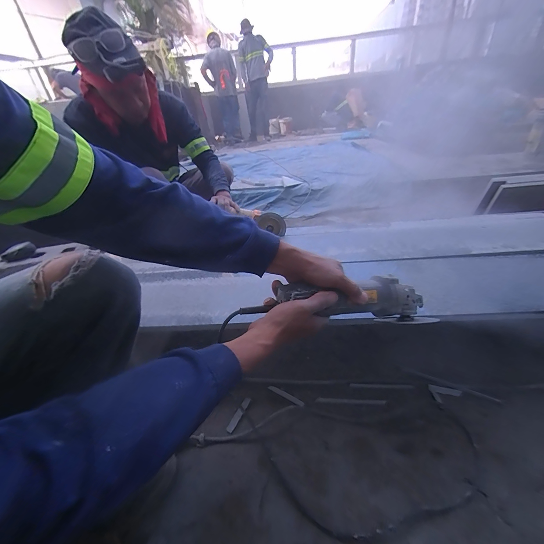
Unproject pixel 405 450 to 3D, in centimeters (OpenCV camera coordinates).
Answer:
(25.9, 34.5, 49.1)

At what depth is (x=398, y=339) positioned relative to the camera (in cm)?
69.3

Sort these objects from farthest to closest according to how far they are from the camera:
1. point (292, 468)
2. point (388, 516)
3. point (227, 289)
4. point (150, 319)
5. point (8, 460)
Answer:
1. point (227, 289)
2. point (150, 319)
3. point (292, 468)
4. point (388, 516)
5. point (8, 460)

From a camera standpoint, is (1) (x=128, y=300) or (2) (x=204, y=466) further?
(2) (x=204, y=466)

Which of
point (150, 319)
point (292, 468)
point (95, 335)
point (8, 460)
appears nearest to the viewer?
point (8, 460)

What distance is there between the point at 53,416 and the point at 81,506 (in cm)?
7.7

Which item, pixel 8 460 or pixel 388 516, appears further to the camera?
pixel 388 516

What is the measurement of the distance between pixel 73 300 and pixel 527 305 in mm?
773

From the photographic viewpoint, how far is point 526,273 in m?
0.58

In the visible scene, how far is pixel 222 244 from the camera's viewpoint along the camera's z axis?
363mm

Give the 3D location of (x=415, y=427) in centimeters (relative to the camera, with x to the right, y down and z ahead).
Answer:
(29.8, 32.3, 52.6)

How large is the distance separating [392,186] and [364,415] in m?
1.51

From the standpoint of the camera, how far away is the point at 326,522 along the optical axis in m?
0.42

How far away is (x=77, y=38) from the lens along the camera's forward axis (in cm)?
64.0

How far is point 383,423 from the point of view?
0.53 m

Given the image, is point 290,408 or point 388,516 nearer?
point 388,516

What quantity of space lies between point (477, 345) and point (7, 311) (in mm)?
872

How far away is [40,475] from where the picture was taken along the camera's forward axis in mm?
182

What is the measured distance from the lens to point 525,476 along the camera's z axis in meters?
0.45

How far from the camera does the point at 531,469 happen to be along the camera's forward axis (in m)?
0.46

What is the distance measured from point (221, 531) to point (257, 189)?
1.80 metres

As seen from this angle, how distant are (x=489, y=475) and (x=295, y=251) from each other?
1.752 ft

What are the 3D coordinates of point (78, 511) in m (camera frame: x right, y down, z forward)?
(-0.139, 0.172, 0.182)
